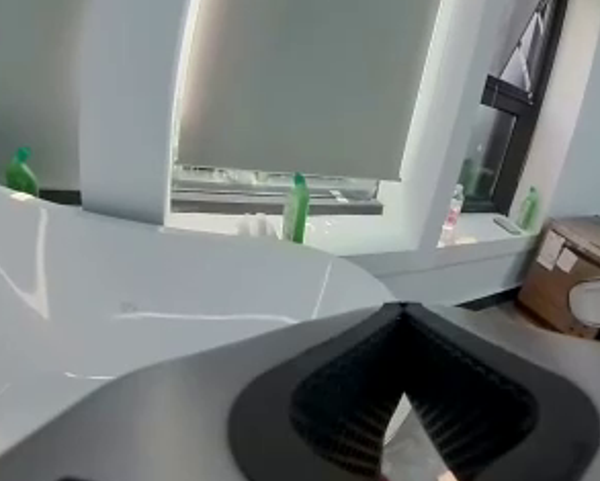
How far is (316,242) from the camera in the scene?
1033mm

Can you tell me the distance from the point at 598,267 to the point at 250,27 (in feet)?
5.355

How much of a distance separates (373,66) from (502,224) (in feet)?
3.612

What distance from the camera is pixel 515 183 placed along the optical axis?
1.398m

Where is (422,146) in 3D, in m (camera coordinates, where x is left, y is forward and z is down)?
(-0.423, 0.985, -0.323)

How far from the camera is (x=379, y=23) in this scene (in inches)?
30.81

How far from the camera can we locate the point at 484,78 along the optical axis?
2.512ft

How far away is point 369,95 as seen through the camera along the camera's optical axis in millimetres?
907

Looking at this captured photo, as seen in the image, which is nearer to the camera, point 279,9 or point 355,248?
point 279,9

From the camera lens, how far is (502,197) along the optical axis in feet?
4.875

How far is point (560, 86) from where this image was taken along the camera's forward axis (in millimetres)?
1040

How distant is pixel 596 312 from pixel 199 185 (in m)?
1.188

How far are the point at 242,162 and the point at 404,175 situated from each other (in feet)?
1.917

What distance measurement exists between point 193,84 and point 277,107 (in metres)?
0.244

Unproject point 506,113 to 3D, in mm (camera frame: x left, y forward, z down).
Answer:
(-1088, 1294, -648)

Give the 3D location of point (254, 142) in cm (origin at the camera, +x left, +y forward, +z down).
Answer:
(14.2, 91.1, -28.4)

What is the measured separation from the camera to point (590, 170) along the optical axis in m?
1.232

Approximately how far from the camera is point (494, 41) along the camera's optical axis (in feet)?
2.301

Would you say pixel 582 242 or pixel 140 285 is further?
pixel 582 242

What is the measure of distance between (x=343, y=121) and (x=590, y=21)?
4.562ft
